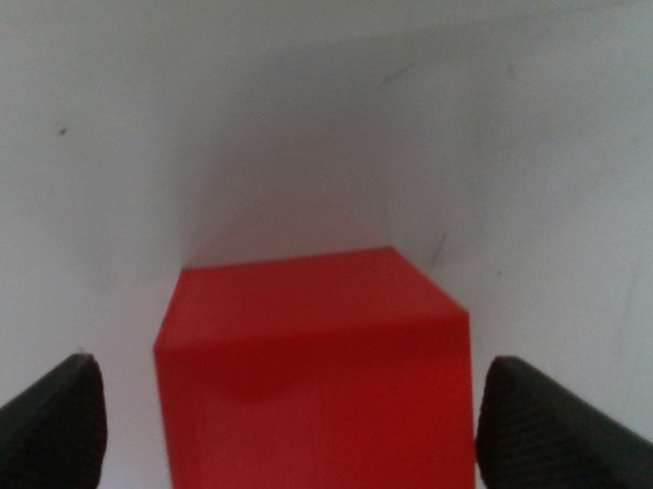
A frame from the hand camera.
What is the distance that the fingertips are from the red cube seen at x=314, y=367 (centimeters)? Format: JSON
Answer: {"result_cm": 2.2}
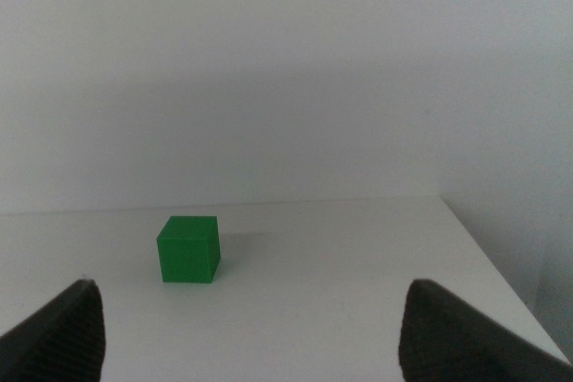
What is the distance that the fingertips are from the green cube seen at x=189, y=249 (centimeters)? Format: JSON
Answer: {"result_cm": 36.3}
